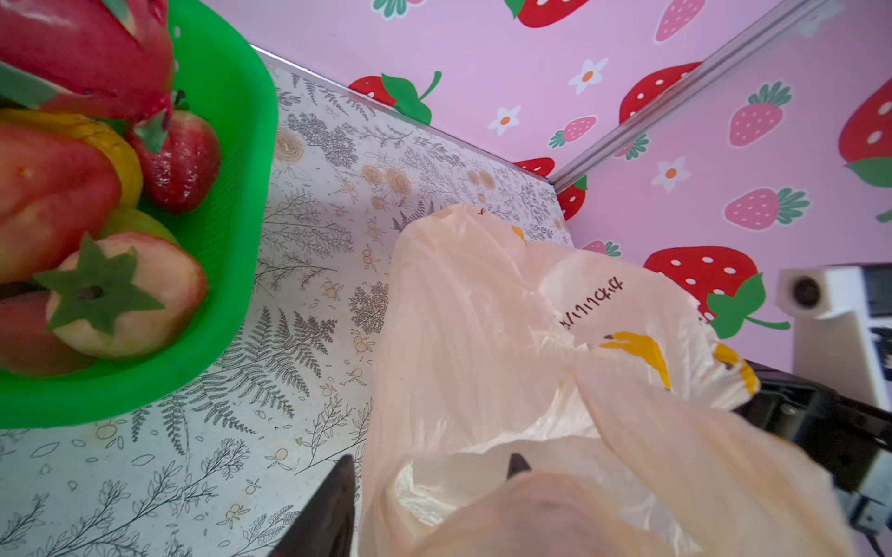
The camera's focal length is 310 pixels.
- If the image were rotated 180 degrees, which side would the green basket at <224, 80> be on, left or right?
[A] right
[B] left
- [A]
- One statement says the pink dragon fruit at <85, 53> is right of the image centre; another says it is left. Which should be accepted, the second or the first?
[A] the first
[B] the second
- [B]
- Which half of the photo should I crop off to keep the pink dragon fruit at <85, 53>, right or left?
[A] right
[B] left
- [A]
